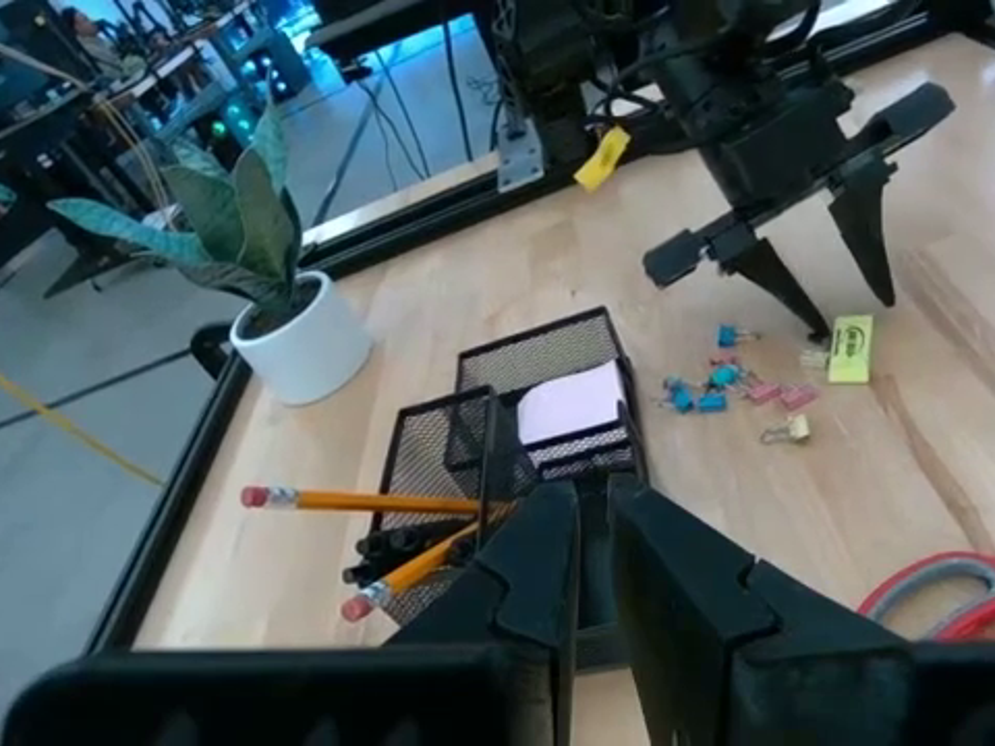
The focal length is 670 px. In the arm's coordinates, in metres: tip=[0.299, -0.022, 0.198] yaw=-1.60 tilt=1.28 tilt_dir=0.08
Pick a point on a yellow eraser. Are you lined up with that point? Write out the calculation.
Yellow eraser: pixel (853, 334)
Where the gripper would land if lowered vertically: below the image
Offset right in the image ≈ 0.121 m
Offset up in the image ≈ 0.250 m
Image right, in the arm's axes = (cos(yaw), sin(yaw)) = (cos(-1.60), sin(-1.60)) = (-0.029, -1.000)
Image up, in the arm's axes = (-sin(yaw), cos(yaw)) = (1.000, -0.029)
Move = offset right * image right + offset up * image up = 0.121 * (-0.029, -1.000) + 0.250 * (1.000, -0.029) = (0.246, -0.128) m
New position = tip + move = (0.299, -0.022) + (0.246, -0.128) = (0.545, -0.150) m
Distance to move = sqrt(0.246^2 + (-0.128)^2) = 0.277 m
Lined up (within 0.02 m)? 0.277 >= 0.02, so no
